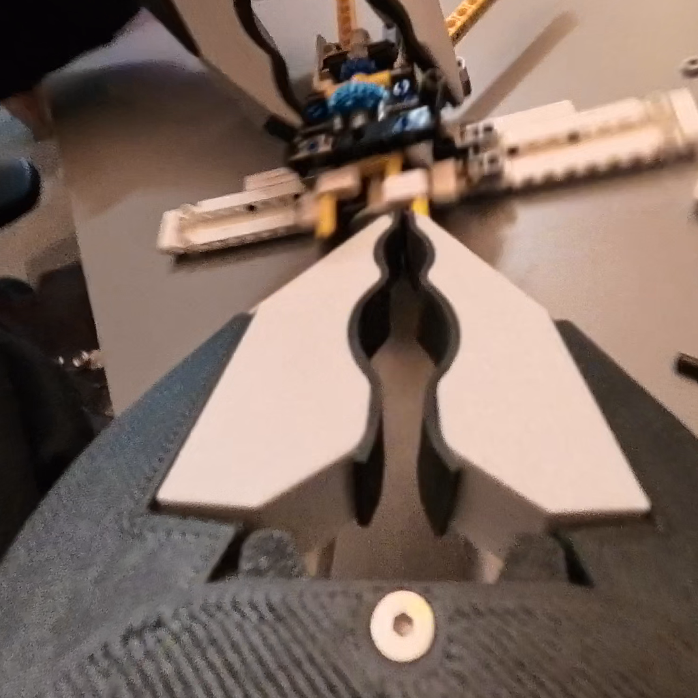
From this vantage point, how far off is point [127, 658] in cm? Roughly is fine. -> 6
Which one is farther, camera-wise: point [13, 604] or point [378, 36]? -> point [378, 36]
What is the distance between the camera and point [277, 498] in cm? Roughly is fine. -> 7
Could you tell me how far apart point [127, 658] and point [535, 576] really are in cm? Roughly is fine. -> 4
